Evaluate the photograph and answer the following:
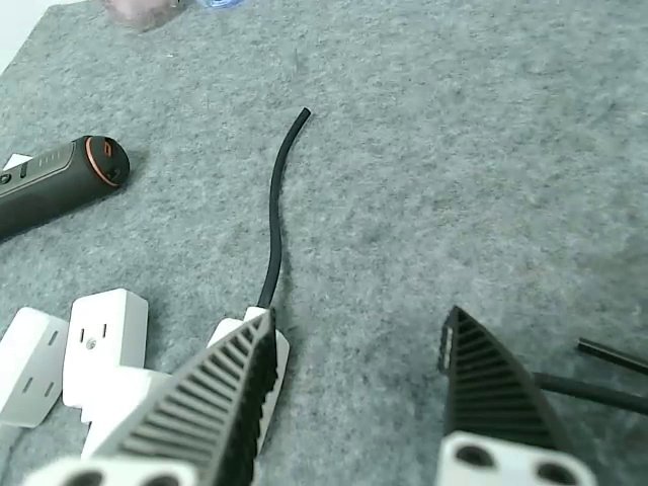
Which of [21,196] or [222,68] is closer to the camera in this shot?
[21,196]

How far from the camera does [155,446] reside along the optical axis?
8.0 centimetres

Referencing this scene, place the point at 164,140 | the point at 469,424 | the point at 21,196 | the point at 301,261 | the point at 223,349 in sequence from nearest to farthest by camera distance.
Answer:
the point at 469,424, the point at 223,349, the point at 301,261, the point at 21,196, the point at 164,140

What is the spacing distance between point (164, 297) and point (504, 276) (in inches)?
6.28

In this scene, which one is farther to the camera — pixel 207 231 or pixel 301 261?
pixel 207 231

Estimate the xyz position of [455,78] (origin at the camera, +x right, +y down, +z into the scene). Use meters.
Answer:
(0.072, -0.089, 0.247)

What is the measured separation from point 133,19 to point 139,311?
0.28 m

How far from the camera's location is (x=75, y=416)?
0.21 meters

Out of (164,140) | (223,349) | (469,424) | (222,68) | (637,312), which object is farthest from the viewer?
(222,68)

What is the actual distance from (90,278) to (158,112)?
5.11 inches

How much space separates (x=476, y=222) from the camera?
19.7 cm

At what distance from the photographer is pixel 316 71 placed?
28.8 centimetres

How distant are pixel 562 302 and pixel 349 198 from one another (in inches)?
4.06

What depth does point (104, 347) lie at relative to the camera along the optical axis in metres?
0.20

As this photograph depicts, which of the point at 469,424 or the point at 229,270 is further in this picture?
the point at 229,270

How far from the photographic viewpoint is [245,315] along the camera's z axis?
190 mm

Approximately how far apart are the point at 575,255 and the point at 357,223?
0.09 metres

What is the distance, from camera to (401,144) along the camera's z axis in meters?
0.23

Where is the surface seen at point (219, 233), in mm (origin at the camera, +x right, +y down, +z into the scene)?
(-54, -5, 240)

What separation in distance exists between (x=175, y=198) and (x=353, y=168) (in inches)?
4.20

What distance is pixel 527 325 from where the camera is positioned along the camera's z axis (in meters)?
0.17

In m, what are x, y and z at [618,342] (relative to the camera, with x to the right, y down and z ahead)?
(0.101, 0.034, 0.157)

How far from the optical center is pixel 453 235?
0.649 ft
